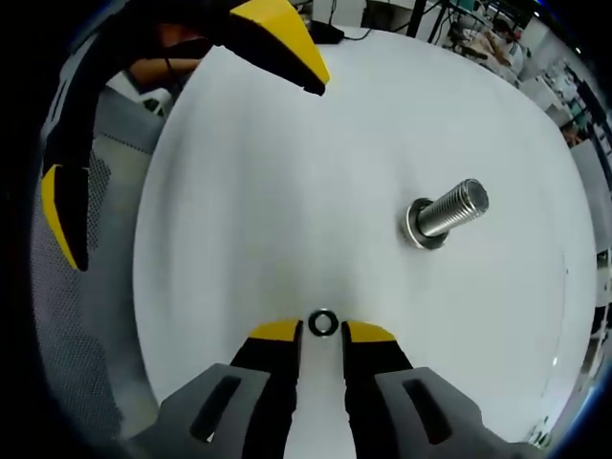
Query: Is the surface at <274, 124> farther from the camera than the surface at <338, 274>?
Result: yes
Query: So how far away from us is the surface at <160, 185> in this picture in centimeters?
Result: ~14.7 cm
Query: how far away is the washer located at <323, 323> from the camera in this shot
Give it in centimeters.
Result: ~12.1 cm
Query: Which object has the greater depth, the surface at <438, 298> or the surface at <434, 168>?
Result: the surface at <434, 168>
